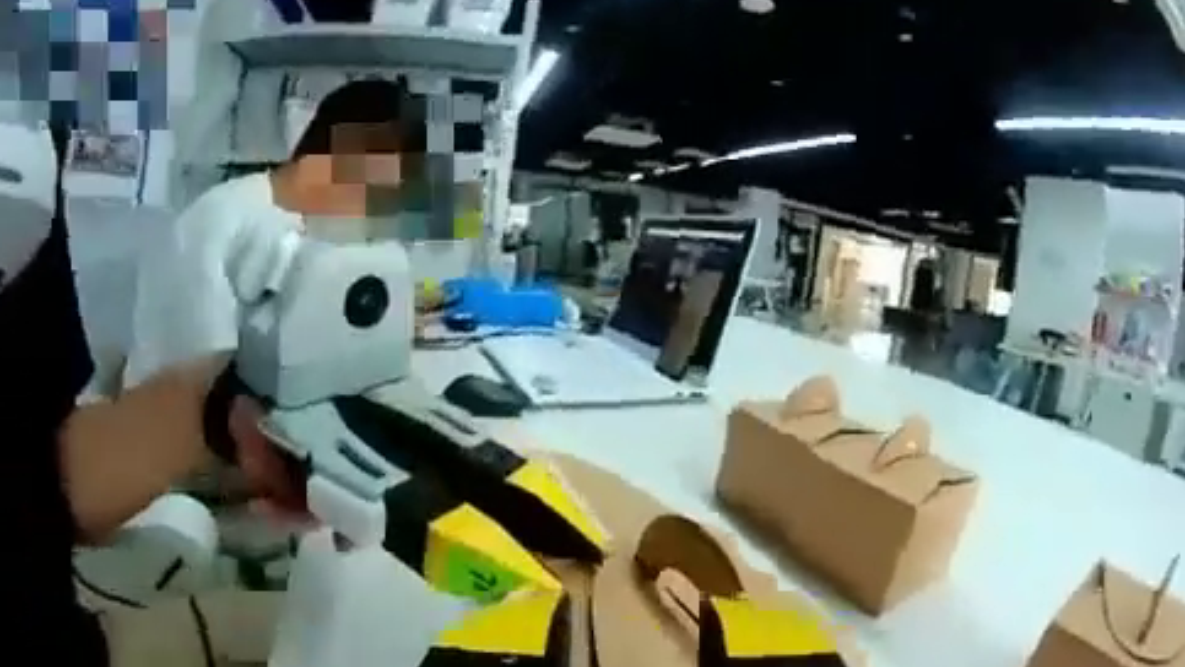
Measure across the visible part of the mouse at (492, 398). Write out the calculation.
Physical span ≈ 9.3 cm
Edges: (446, 387), (525, 407)
Span in the image = √((525 − 446)² + (407 − 387)²) = 81 px
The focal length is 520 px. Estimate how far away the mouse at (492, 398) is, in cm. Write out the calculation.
Distance = focal length × physical span / span in the image = 520 × 9.3 / 81 = 59.7 cm
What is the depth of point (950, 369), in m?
4.275
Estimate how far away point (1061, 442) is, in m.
0.676
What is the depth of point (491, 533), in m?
0.164
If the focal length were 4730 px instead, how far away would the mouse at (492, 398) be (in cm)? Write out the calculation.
Distance = focal length × physical span / span in the image = 4730 × 9.3 / 81 = 543.1 cm
